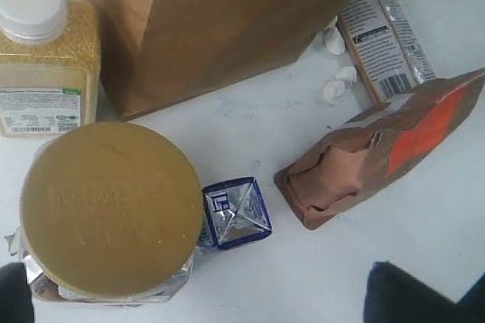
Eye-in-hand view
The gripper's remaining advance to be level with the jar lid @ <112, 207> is 10 centimeters.
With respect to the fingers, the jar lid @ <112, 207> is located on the left.
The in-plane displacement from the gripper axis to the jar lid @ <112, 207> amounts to 4 centimeters left and 2 centimeters down.
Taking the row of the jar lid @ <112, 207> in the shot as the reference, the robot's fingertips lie below it.
